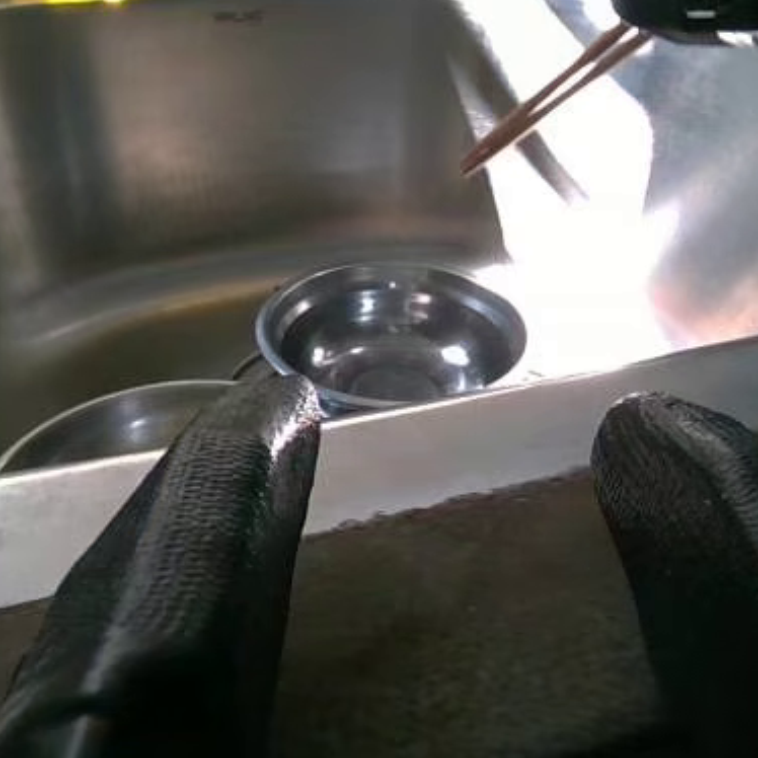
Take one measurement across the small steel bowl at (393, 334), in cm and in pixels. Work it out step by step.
Real span ≈ 15.7 cm
Edges: (259, 345), (523, 325)
Span in pixels = sqrt((523 - 259)^2 + (345 - 325)^2) = 265 px
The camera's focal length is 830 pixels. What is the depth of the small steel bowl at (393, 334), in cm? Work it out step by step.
Distance from the camera = focal length * real span / span in pixels = 830 * 15.7 / 265 = 49.2 cm
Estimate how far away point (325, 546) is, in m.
0.111
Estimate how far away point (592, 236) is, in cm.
55.4
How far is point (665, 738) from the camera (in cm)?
8.7
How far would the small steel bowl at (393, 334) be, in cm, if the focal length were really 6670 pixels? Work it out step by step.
Distance from the camera = focal length * real span / span in pixels = 6670 * 15.7 / 265 = 395.2 cm
